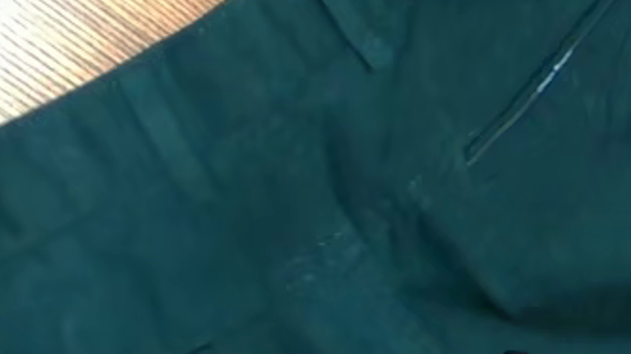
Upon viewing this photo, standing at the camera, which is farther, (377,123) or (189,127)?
(377,123)

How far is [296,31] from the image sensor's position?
0.221 m

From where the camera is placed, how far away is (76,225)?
0.621 feet

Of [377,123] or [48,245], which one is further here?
[377,123]

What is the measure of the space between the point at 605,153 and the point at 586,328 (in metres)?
0.078

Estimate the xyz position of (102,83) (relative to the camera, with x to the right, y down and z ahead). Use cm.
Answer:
(-6.9, -3.0, 19.1)

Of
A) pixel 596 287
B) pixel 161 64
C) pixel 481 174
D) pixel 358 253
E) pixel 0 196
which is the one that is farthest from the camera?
pixel 596 287

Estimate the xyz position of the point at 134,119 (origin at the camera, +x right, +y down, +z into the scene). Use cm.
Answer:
(-6.0, -1.9, 19.6)

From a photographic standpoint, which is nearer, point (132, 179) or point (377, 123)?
point (132, 179)

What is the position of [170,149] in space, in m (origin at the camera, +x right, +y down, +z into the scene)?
(-0.049, -0.009, 0.202)

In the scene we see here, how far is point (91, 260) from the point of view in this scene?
0.630 feet

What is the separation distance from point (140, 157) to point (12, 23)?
0.191 feet

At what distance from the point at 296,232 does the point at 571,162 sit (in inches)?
5.19

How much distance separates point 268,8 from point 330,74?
0.033 meters

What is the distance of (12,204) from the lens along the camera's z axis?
18.0 cm

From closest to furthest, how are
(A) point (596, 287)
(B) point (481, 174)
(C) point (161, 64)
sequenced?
1. (C) point (161, 64)
2. (B) point (481, 174)
3. (A) point (596, 287)

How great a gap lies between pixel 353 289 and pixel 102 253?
0.312 feet

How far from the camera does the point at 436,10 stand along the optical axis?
9.73 inches

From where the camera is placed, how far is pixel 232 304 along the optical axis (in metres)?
0.215

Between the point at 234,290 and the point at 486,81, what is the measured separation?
0.133 meters

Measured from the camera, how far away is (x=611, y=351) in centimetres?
29.7

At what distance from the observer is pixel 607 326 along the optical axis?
0.968ft

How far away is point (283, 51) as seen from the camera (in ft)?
0.719
